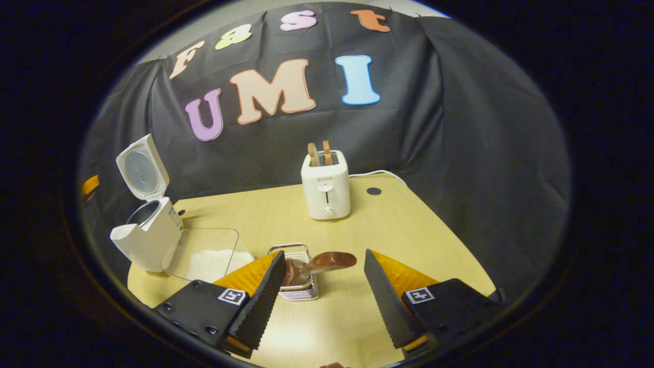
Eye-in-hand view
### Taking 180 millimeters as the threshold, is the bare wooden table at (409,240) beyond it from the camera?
Yes

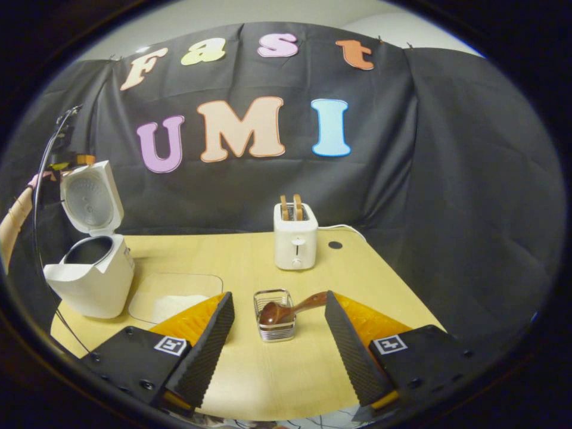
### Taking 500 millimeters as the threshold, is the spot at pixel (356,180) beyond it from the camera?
Yes

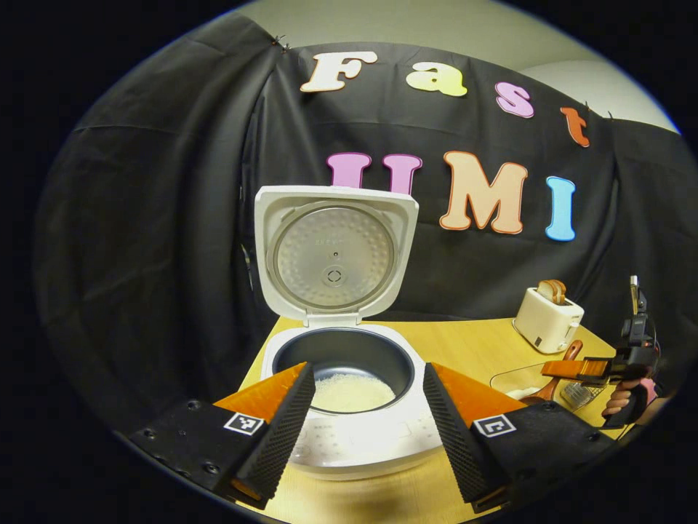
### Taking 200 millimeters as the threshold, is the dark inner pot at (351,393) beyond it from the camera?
Yes

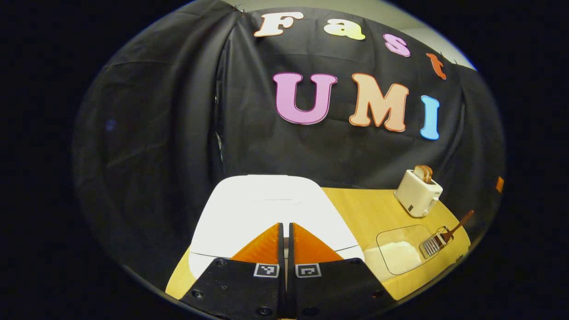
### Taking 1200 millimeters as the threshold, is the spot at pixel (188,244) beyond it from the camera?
No

